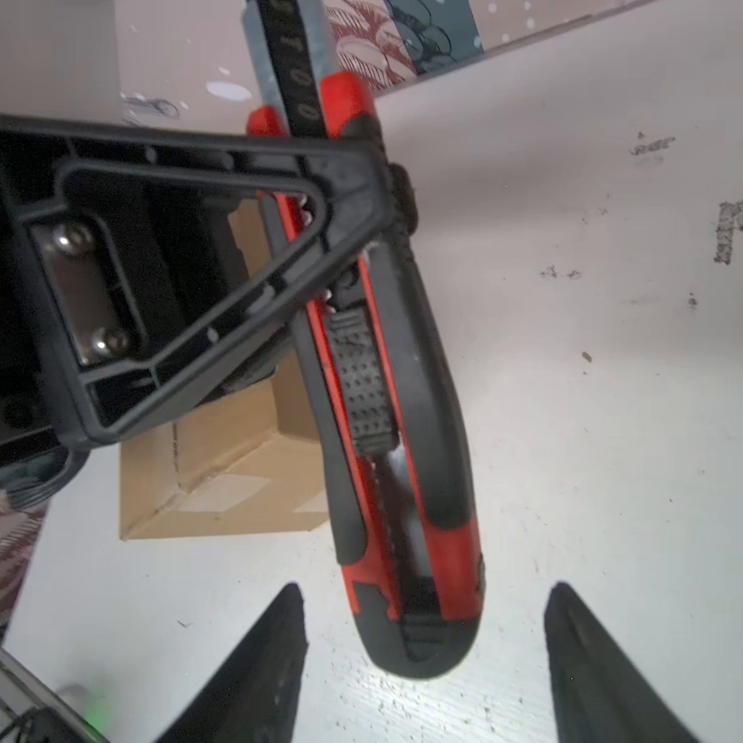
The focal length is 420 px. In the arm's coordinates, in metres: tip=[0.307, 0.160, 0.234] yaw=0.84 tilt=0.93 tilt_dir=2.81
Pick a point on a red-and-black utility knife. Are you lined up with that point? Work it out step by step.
Red-and-black utility knife: at (364, 334)
Where the gripper would land if lowered straight down: (442, 597)
Offset right in the picture ≈ -0.002 m
Offset up in the picture ≈ 0.053 m
Picture right, in the arm's axes = (cos(yaw), sin(yaw)) = (cos(0.84), sin(0.84)) = (0.667, 0.745)
Picture up, in the arm's axes = (-sin(yaw), cos(yaw)) = (-0.745, 0.667)
Move = offset right × picture right + offset up × picture up = -0.002 × (0.667, 0.745) + 0.053 × (-0.745, 0.667) = (-0.041, 0.034) m
Target = tip + move = (0.307, 0.160) + (-0.041, 0.034) = (0.266, 0.194) m
Length of the move = √((-0.041)² + 0.034²) = 0.053 m
Lined up (within 0.02 m)? 0.053 ≥ 0.02, so no
